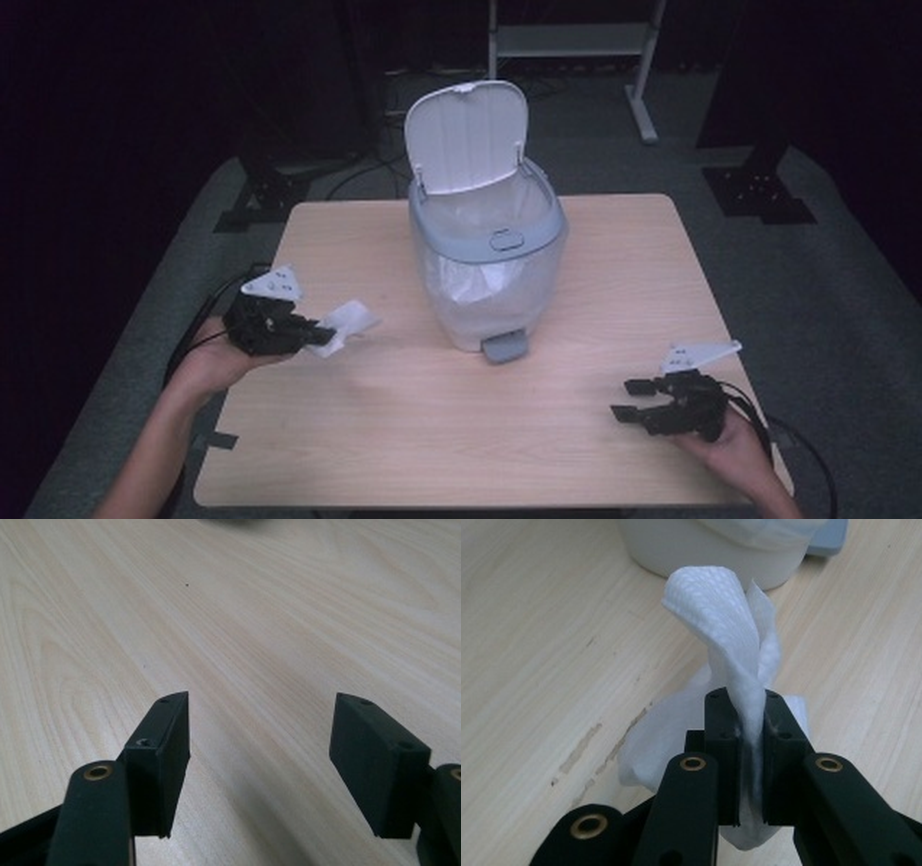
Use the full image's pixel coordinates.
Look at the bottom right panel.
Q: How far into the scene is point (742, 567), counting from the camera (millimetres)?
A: About 260 millimetres from the camera.
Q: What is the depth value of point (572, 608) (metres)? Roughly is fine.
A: 0.30 metres.
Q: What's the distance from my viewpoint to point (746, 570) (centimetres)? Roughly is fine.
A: Around 26 centimetres.
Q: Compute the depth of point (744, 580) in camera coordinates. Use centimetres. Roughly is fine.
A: 28 centimetres or so.
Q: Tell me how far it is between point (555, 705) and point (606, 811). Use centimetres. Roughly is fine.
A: I get 22 centimetres.
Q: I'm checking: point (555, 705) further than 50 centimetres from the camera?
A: no
